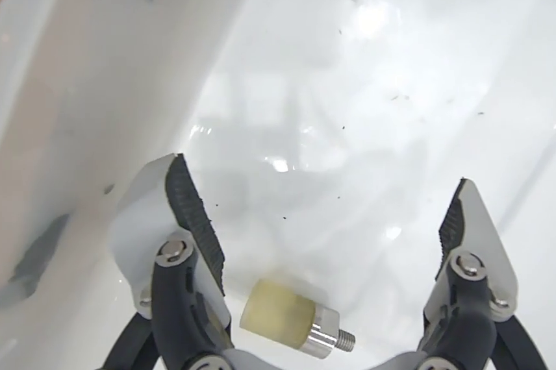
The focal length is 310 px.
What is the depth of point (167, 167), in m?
0.10
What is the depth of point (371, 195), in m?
0.16
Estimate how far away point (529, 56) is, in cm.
15.6
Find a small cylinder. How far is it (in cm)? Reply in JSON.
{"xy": [290, 324], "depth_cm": 15.7}
